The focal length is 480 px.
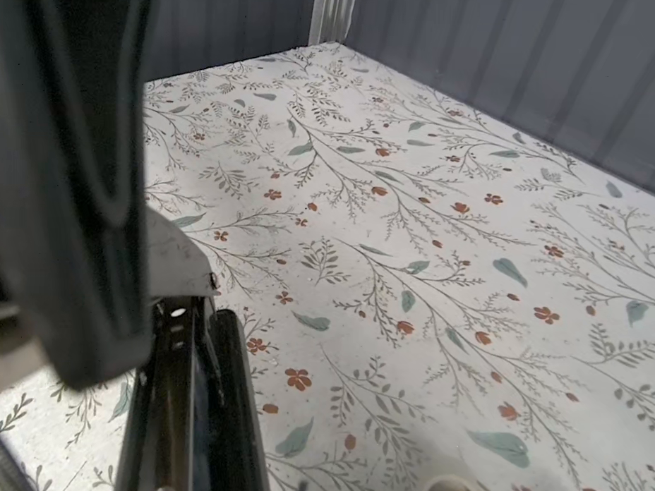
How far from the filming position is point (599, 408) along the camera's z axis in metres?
0.352

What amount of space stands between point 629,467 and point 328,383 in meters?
0.171

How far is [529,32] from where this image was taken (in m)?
0.652

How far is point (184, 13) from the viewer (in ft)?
2.138

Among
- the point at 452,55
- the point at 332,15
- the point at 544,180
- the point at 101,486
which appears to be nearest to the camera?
the point at 101,486

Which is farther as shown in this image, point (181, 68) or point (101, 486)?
point (181, 68)

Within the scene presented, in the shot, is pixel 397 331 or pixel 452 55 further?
pixel 452 55

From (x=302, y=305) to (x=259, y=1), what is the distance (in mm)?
544

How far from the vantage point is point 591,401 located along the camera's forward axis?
35.4cm

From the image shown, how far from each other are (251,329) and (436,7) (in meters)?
0.566

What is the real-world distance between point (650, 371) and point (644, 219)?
0.191 meters

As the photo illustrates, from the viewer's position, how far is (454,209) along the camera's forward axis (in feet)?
1.619

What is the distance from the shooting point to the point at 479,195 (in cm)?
51.7

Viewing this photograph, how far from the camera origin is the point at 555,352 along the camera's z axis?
381 millimetres

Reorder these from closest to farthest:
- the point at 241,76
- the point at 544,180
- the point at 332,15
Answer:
the point at 544,180 → the point at 241,76 → the point at 332,15

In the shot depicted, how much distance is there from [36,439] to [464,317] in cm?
30.5

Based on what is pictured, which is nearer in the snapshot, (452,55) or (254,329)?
(254,329)

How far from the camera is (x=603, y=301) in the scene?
1.412 ft

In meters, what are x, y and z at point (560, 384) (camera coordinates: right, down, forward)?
(0.144, 0.086, 0.359)

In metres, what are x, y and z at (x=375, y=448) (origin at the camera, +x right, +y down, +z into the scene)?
(0.024, 0.111, 0.292)

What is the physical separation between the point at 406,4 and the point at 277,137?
344 mm

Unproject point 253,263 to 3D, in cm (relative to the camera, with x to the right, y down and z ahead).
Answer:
(-6.3, 1.4, 38.6)

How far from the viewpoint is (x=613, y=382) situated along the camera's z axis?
37.1 centimetres
